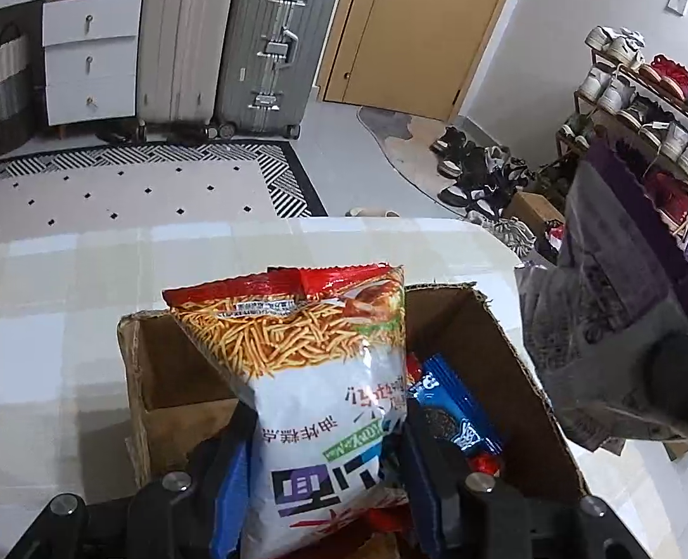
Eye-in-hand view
How do the blue cookie packet at [452, 411] and the pale checked cloth at [11, 366] compare, which is closer to the camera?
blue cookie packet
Let me know the depth of the spot at [305, 141]. Give it in feet. Leave out the unit.
6
The spot at [423, 111] is how far from the camera (feet)? Leave out the unit.
8
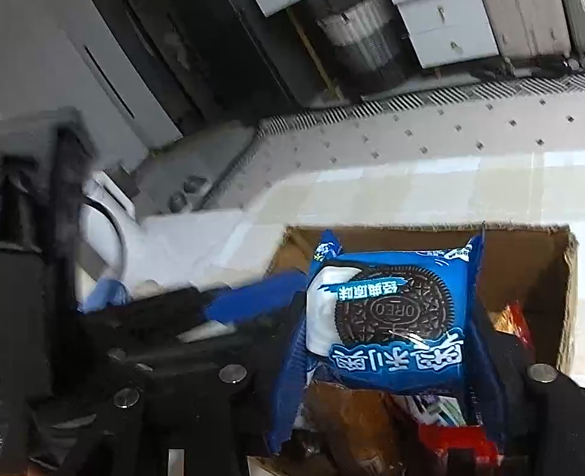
How do the cardboard box at [545, 251] and the blue Oreo pack at [393, 319] compare, which is closer to the camera?
blue Oreo pack
Let me know the depth of the spot at [543, 21]. Give it in feet. Leave out the unit.
3
The spot at [321, 77] is how far from the camera (feet)? Leave out the unit.
7
